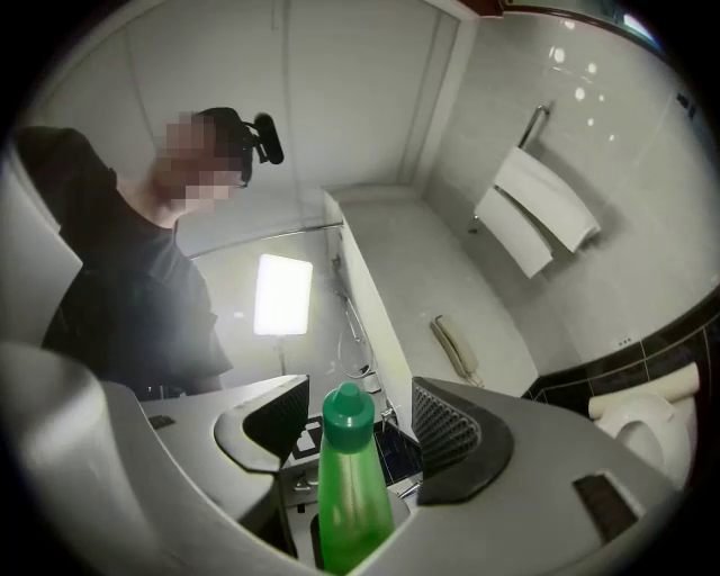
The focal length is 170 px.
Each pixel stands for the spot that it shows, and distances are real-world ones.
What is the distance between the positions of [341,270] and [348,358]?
0.622 m

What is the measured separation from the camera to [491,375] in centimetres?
50.3

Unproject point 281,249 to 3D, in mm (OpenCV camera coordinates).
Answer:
(-586, -289, 1168)

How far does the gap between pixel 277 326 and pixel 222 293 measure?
2.984 ft

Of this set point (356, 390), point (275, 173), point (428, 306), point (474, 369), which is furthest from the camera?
point (275, 173)

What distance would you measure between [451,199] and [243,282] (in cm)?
163.7

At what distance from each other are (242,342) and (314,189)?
3.937 feet

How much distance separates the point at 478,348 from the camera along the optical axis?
557mm

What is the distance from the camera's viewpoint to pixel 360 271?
79.2 centimetres

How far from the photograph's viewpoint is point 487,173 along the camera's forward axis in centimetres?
57.8

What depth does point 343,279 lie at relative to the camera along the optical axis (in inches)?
48.91

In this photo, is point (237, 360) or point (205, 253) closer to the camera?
point (205, 253)

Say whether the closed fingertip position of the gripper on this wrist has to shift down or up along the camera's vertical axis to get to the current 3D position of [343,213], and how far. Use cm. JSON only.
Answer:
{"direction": "up", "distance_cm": 46.1}

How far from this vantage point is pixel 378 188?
0.981 metres

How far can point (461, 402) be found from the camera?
0.176 ft

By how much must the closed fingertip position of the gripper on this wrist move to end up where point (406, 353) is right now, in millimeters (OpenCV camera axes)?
(154, 162, 425)

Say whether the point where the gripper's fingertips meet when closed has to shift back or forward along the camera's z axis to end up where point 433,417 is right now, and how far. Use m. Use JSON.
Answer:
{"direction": "back", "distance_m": 0.044}

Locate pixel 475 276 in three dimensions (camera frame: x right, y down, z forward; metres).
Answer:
(0.557, -0.061, 0.747)

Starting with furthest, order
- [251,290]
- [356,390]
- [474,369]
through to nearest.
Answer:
1. [251,290]
2. [474,369]
3. [356,390]

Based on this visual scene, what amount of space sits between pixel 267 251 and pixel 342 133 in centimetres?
90.6

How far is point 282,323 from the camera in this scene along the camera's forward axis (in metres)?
0.841

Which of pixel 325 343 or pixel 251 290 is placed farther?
pixel 251 290

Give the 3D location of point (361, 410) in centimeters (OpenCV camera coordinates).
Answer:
(0.0, 6.8, 8.4)

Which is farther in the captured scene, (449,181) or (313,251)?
(313,251)

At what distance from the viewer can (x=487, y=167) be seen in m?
0.563

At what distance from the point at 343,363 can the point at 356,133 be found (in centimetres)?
128.3

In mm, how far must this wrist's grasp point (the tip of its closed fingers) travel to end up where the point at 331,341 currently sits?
1029
